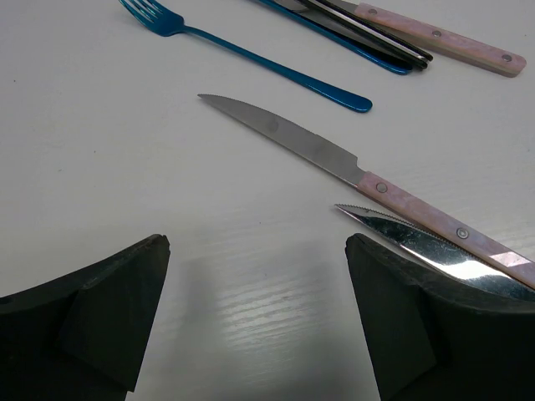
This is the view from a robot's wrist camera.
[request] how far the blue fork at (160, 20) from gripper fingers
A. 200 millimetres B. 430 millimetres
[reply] A. 200 millimetres
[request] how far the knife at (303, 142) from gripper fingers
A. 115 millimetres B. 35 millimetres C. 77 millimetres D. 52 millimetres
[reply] C. 77 millimetres
